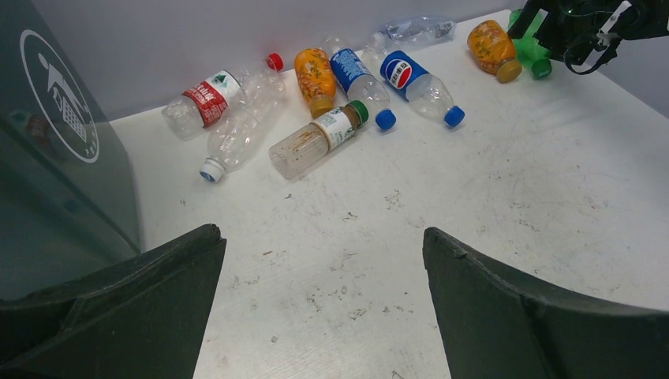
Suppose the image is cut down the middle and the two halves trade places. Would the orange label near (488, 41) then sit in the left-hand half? yes
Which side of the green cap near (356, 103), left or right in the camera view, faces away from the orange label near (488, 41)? left
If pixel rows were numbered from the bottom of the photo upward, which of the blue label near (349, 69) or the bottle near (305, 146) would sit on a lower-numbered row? the bottle
